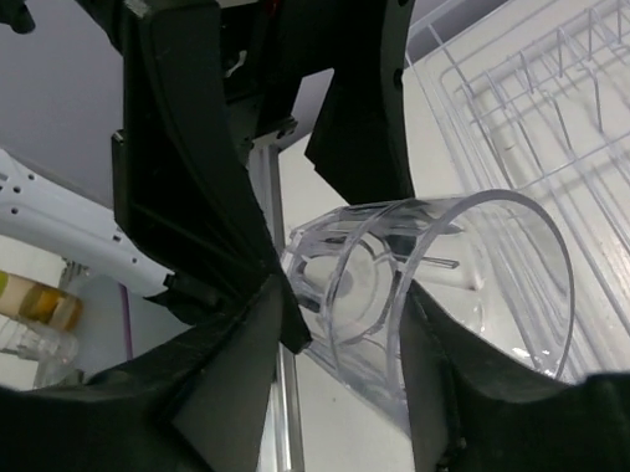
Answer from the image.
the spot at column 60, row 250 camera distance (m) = 0.467
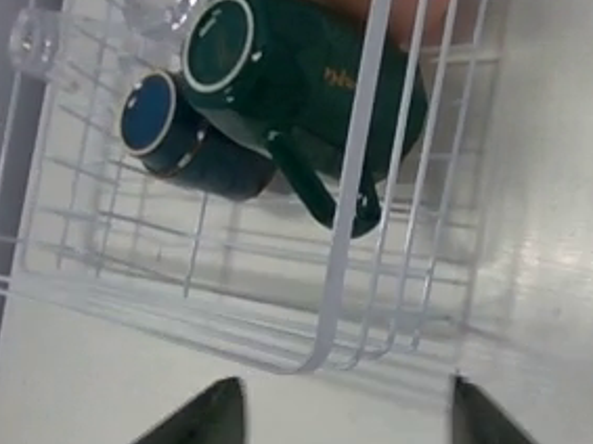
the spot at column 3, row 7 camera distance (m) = 0.799
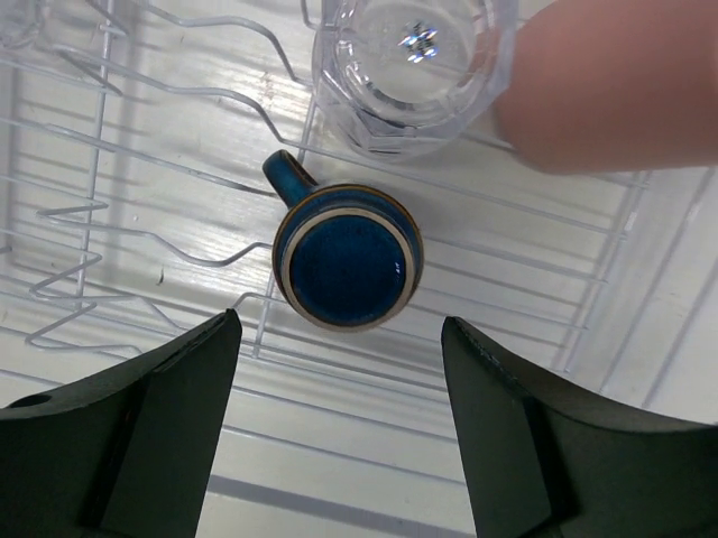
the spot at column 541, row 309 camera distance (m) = 0.285
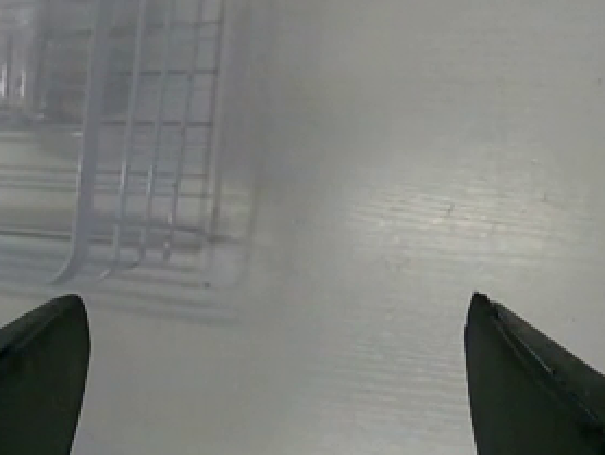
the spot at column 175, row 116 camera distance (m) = 0.499
